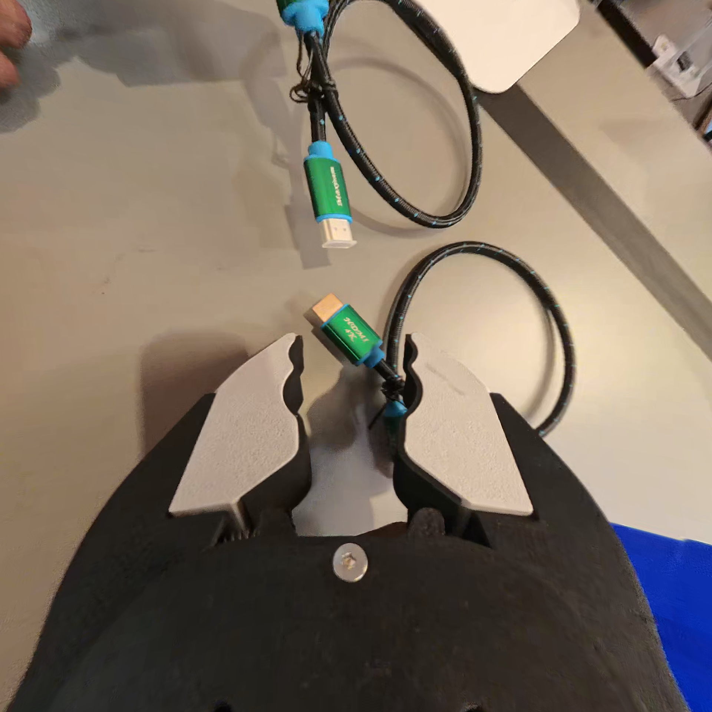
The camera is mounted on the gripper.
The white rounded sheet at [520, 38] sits 9.2 inches from the camera.
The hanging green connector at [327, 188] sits 5.1 inches from the camera.
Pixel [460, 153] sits 8.2 inches from the camera.
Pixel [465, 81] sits 7.6 inches from the camera.
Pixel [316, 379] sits 6.3 inches from the camera.
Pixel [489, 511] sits 2.4 inches from the camera.
